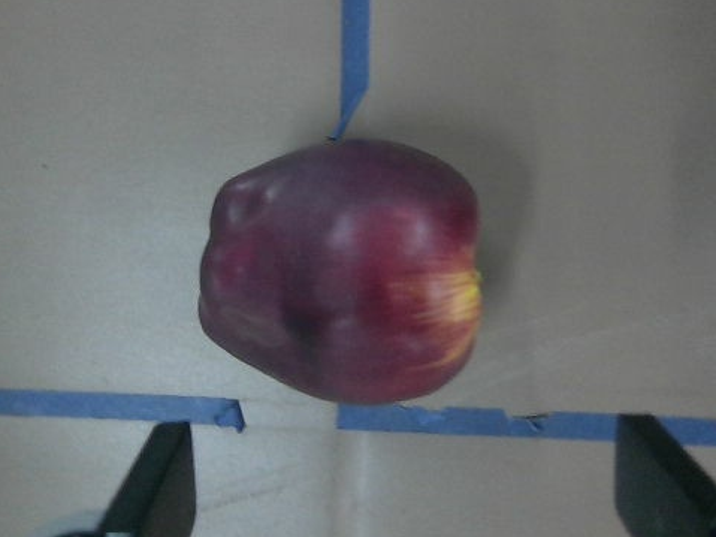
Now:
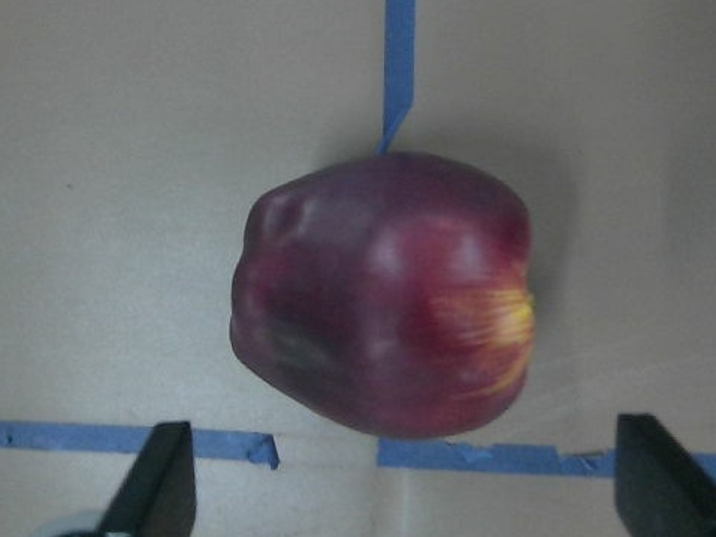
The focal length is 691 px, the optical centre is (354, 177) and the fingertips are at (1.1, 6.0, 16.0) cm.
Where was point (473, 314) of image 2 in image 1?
[425, 296]
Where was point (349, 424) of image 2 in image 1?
[311, 393]
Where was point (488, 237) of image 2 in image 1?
[438, 224]
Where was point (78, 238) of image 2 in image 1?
[53, 215]
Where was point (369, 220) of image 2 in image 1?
[329, 209]
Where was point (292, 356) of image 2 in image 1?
[257, 334]
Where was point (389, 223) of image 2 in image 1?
[347, 212]
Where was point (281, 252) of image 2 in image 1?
[246, 237]
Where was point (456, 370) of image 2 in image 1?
[410, 346]
